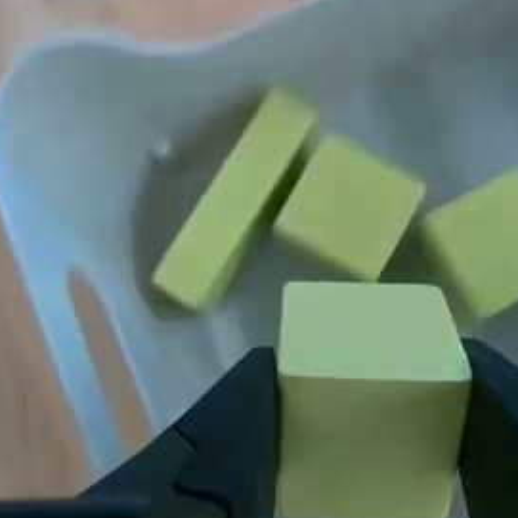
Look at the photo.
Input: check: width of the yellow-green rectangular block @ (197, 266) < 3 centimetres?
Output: Yes.
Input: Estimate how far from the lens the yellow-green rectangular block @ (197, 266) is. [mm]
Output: 162
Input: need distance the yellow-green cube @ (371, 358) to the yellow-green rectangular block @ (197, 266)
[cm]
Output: 7.8
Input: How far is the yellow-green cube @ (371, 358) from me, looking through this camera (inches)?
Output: 3.7
